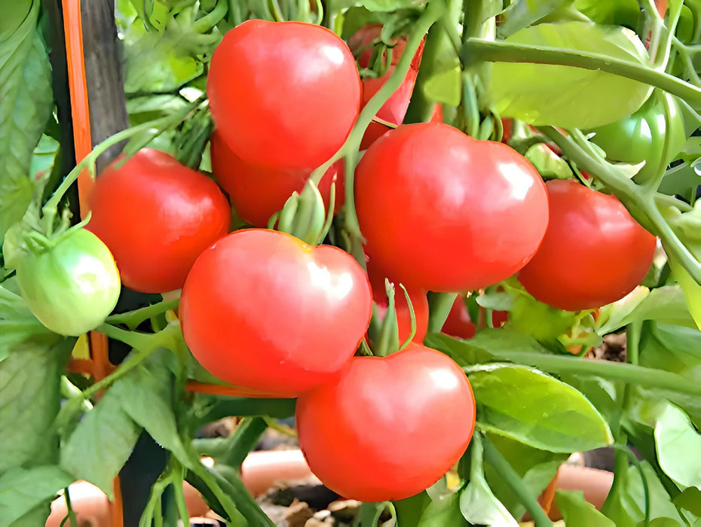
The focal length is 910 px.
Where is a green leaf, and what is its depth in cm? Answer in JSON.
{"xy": [569, 82], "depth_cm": 36.7}
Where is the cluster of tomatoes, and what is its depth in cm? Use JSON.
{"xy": [322, 287], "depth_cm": 32.4}
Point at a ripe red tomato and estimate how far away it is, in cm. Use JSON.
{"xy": [273, 310], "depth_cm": 32.1}
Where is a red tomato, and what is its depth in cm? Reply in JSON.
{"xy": [448, 207], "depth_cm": 34.4}
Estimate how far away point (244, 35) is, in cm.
33.4
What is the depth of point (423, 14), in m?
0.37
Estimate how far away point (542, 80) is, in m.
0.37
